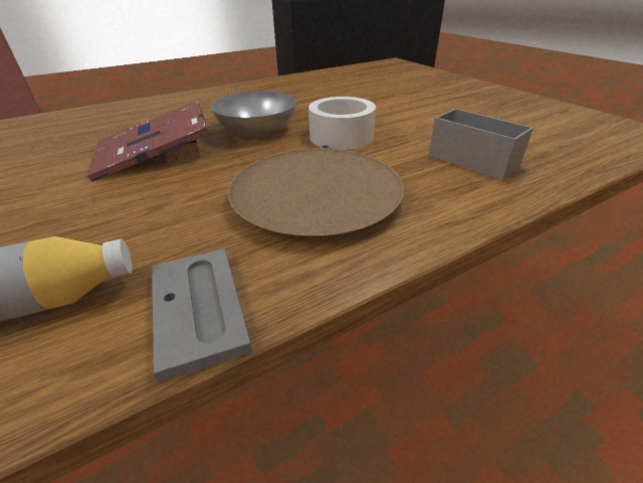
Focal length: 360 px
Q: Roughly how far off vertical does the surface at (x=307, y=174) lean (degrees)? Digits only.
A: 90
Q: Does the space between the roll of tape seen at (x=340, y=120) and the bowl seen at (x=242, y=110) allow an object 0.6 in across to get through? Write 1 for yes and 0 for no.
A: 1
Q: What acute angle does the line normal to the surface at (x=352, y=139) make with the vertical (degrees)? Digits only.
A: 90
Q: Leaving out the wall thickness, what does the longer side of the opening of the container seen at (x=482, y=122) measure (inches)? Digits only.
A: 4.1
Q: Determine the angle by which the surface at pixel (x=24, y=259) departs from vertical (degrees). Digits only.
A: 66
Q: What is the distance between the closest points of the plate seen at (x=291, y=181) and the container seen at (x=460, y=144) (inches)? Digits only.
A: 3.6
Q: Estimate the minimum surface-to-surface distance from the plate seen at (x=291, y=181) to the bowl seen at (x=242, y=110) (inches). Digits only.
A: 2.8
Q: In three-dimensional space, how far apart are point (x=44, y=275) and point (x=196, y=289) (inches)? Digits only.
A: 4.2
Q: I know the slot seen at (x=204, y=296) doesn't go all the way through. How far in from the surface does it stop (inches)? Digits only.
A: 0.2
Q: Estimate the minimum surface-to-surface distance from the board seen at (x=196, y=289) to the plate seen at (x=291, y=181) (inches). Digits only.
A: 1.6
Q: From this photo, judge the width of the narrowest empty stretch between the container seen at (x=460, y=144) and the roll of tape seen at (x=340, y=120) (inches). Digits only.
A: 3.6
